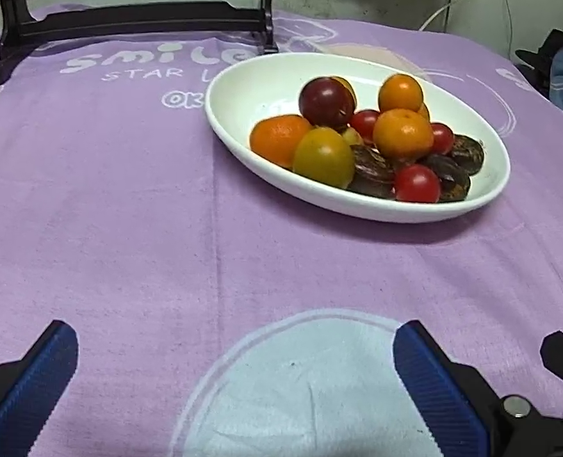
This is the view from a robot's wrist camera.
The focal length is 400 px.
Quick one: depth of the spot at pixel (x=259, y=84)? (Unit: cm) It's roughly 34.6 cm from the lens.
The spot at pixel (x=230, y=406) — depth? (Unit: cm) Approximately 15.7 cm.
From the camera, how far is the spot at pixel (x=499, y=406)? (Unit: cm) 7.1 cm.
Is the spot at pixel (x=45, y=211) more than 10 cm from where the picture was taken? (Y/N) Y
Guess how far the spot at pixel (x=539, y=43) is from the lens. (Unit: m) Depth: 1.099 m.
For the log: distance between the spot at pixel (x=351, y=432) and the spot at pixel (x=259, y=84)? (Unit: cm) Looks like 29.7 cm.
